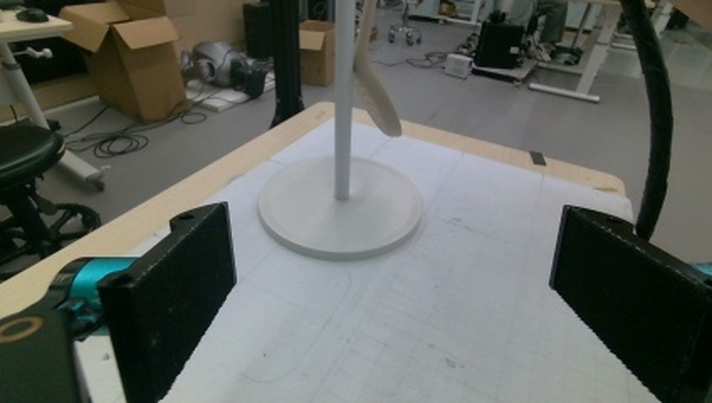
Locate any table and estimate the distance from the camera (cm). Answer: [469, 334], 33 centimetres
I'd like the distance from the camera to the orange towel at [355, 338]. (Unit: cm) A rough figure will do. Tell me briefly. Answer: I don't see the orange towel anywhere in the frame.
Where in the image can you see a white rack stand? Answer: [340, 202]
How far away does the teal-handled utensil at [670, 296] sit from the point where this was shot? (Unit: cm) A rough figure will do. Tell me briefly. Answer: I don't see the teal-handled utensil anywhere in the frame.
